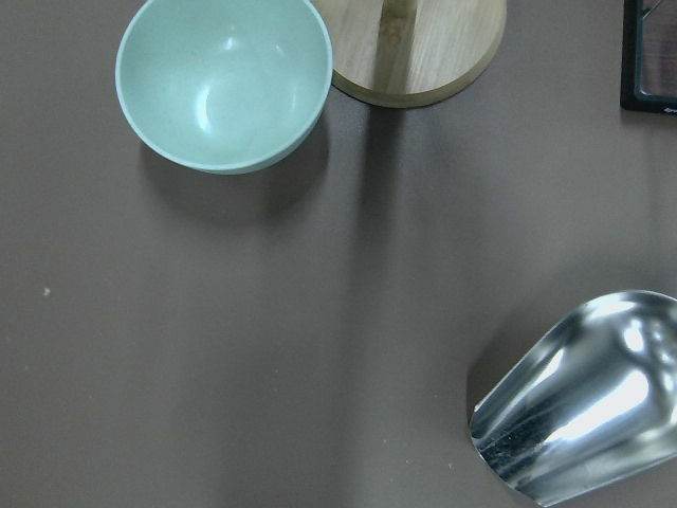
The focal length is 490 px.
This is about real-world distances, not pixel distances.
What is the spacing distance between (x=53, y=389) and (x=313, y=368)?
0.178m

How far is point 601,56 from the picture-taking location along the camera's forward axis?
13.75 inches

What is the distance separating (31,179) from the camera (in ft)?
1.167

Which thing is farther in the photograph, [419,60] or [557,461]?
[419,60]

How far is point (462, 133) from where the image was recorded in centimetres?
34.5

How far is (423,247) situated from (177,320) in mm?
176

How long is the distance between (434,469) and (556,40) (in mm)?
310

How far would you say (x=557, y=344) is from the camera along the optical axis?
30.1 centimetres

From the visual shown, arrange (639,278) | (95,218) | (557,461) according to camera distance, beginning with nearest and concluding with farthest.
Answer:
(557,461) → (639,278) → (95,218)

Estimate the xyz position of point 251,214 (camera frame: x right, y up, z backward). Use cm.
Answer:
(-6.2, 2.7, -34.4)

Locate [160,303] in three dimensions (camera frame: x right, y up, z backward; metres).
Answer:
(-0.124, -0.035, -0.337)

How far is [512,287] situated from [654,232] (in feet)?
0.337

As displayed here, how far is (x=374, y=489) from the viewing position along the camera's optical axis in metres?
0.311

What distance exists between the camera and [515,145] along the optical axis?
1.122ft

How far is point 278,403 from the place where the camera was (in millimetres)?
323

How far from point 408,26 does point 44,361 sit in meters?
0.345

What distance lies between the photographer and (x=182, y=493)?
0.317 meters

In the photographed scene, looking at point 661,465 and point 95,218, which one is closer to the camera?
point 661,465

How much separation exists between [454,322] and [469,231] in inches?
2.47

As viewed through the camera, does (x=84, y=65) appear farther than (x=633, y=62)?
Yes

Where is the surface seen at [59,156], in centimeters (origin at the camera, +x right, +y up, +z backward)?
(-20.5, 7.1, -35.7)

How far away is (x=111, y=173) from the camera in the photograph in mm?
354

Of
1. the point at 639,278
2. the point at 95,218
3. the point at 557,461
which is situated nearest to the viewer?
the point at 557,461
